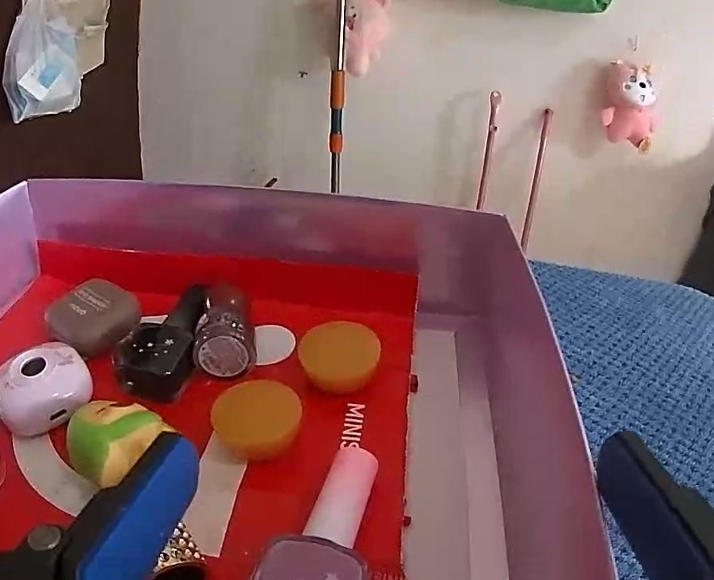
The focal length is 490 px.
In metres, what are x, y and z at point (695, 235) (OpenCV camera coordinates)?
(1.070, -0.178, 1.273)

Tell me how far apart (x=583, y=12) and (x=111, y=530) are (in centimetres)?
127.6

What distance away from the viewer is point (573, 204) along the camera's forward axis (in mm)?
1295

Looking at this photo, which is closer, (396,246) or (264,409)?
(264,409)

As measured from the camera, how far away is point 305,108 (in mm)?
1283

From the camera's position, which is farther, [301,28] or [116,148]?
[116,148]

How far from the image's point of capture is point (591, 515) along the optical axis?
100 millimetres

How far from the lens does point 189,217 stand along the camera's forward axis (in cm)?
26.7

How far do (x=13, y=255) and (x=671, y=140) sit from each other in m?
1.491

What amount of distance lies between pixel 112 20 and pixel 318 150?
71.8 cm

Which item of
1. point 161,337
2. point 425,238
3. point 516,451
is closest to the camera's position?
point 516,451

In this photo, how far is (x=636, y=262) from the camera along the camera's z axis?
1352mm

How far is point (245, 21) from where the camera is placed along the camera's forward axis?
1174 mm

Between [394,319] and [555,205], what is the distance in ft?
3.954

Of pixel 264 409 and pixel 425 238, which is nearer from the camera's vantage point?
pixel 264 409

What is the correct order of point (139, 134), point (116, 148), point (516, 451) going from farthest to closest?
point (139, 134), point (116, 148), point (516, 451)

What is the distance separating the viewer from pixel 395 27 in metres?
1.130

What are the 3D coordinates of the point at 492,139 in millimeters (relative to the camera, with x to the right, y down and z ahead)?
(355, -403, 1216)

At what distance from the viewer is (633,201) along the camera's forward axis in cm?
125.7

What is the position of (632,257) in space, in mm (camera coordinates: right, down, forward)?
(855, -103, 1344)

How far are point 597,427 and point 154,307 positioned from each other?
0.251m

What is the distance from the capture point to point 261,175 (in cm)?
140.8

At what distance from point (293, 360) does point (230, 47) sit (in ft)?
4.123
